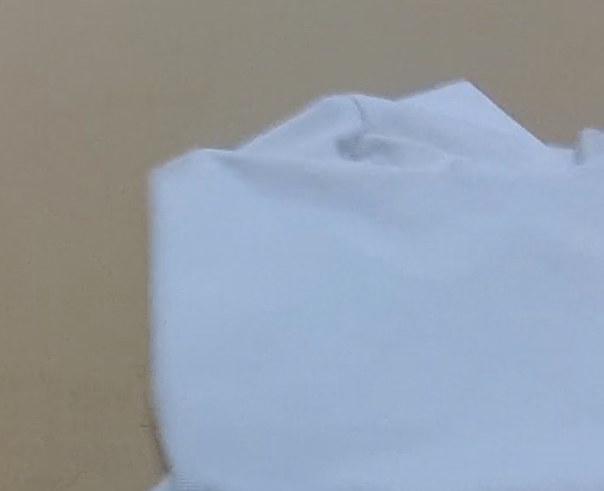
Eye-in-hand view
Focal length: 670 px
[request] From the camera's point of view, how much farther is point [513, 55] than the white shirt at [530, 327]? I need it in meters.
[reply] Roughly 0.188 m.
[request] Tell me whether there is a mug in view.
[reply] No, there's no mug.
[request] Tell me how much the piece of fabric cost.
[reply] I can't tell what the fabric cost from a photo.
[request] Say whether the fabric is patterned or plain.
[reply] Plain, with no pattern.
